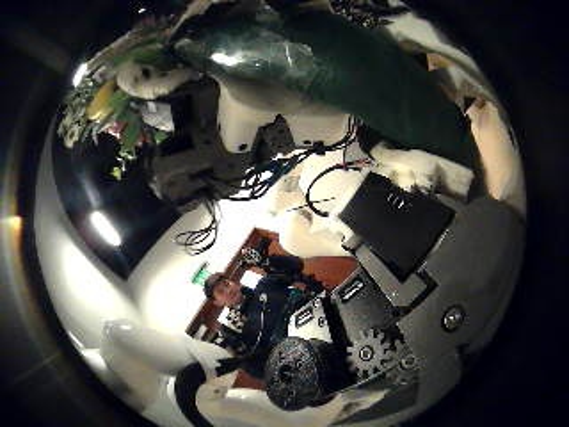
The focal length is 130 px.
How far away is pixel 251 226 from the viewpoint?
196.0cm

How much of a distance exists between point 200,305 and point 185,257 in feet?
2.484

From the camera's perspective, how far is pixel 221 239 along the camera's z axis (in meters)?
1.824

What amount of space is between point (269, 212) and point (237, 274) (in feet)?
3.418

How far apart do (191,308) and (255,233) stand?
127.5 cm

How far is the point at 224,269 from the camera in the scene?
4.698 ft

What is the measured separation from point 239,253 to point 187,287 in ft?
2.598

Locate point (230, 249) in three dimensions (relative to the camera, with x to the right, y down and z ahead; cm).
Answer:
(-66.5, 52.3, 168.9)

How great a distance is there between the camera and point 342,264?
4.984ft

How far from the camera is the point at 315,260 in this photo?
163.3cm

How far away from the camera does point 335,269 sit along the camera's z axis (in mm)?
1535

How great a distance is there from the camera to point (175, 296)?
117.5cm

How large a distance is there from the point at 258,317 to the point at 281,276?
0.295 m

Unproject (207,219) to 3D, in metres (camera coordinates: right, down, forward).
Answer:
(-1.276, 0.158, 2.169)

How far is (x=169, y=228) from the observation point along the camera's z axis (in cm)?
202.3

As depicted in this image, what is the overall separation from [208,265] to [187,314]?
2.129 ft

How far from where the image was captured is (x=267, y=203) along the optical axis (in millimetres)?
2287

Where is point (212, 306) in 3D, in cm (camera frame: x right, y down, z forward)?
(-74.3, 105.5, 117.4)
